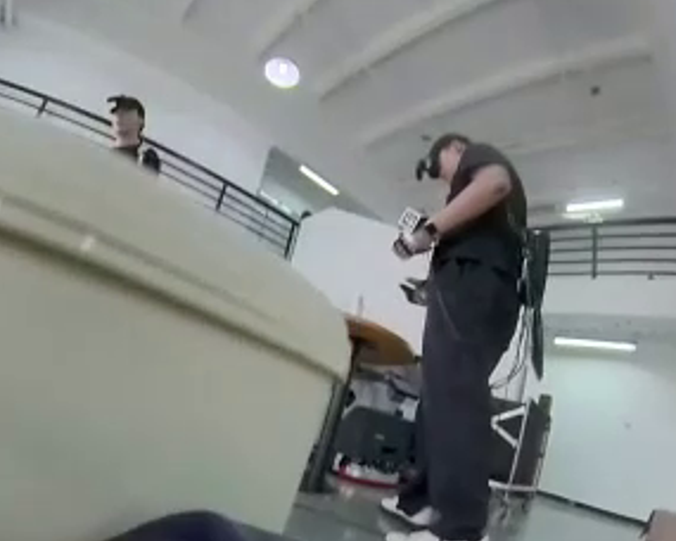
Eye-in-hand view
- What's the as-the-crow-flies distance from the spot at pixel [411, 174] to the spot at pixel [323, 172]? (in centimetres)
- ~193.0 cm
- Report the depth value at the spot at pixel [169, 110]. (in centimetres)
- I'd estimate 556.5 cm.
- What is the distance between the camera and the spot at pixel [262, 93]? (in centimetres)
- Depth: 654.4 cm.
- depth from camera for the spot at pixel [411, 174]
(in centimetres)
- The spot at pixel [411, 174] sits about 809.8 cm away.
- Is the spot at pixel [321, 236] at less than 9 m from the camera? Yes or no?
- Yes.
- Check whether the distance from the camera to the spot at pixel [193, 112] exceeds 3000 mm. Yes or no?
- Yes.
